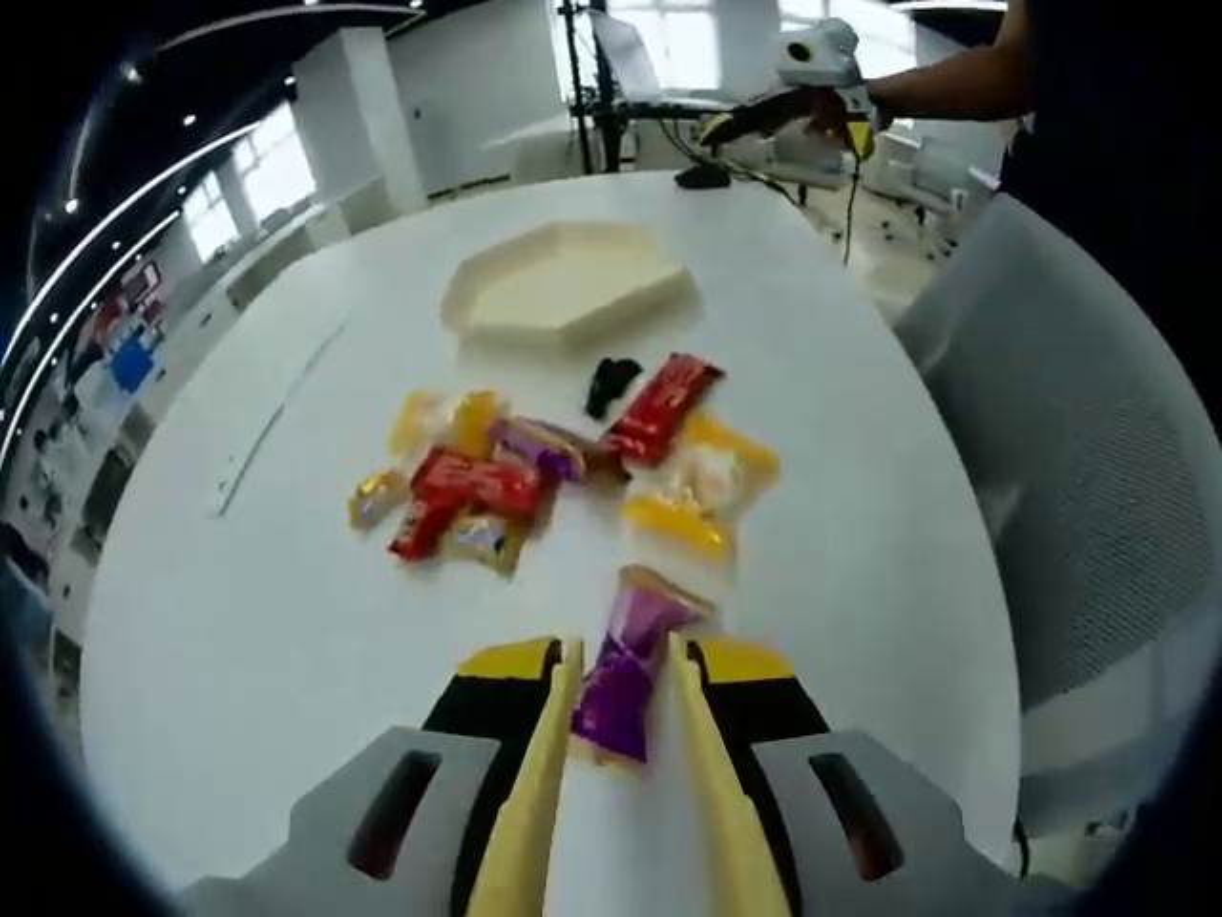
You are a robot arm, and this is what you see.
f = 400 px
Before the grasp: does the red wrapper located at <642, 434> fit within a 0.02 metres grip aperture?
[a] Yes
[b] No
[b] No
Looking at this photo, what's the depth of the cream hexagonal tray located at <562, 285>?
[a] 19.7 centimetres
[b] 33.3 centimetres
[b] 33.3 centimetres
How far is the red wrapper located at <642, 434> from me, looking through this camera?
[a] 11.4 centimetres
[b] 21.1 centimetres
[b] 21.1 centimetres
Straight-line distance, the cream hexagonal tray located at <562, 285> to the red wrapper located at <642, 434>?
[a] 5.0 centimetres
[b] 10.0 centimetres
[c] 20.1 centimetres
[c] 20.1 centimetres
